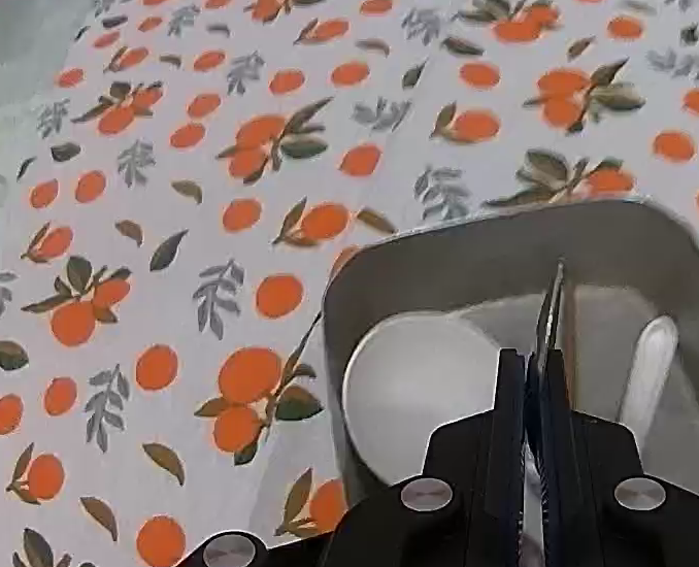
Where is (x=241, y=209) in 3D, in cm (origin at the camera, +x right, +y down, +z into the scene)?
(-5.3, -3.4, 30.4)

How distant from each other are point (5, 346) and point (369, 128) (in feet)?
0.725

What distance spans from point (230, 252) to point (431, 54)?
0.157 meters

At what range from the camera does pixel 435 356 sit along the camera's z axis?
196 mm

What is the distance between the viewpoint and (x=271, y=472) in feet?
0.758

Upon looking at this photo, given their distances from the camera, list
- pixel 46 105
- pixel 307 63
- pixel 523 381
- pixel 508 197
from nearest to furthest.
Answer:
pixel 523 381 → pixel 508 197 → pixel 307 63 → pixel 46 105

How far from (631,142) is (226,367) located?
21.1 cm

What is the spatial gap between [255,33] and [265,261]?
18.1 centimetres

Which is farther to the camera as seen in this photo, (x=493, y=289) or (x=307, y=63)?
(x=307, y=63)

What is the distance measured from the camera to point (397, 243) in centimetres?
20.5

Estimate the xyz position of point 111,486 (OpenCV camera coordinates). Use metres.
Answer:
(-0.102, 0.083, 0.242)

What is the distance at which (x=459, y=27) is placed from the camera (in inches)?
13.54

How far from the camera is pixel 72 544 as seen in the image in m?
0.232

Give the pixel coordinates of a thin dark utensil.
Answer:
(557, 308)

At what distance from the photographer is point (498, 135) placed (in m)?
0.293

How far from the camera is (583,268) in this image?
224 millimetres

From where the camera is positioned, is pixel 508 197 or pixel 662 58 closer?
pixel 508 197

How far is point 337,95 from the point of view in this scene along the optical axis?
0.333m
